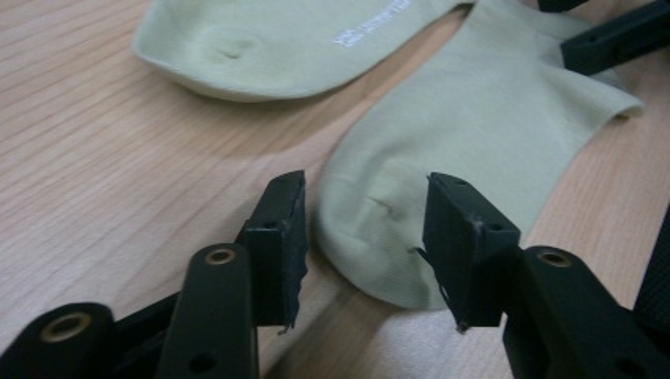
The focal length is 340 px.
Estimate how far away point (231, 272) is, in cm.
6.4
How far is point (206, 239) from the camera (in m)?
0.103
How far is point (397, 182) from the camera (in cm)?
10.8
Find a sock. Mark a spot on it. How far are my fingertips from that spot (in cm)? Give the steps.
Where the fingertips would meet: pixel (364, 212), depth ≈ 11.4 cm
Sock: pixel (489, 119), depth ≈ 14.6 cm
Ahead = object depth - fingertip depth = 14.6 - 11.4 = 3.2 cm
Right of the fingertips ≈ 5.6 cm
Down from the fingertips ≈ -3.8 cm
Total distance = √(ahead² + right² + down²) = √(3.2² + 5.6² + (-3.8)²) = 7.5 cm
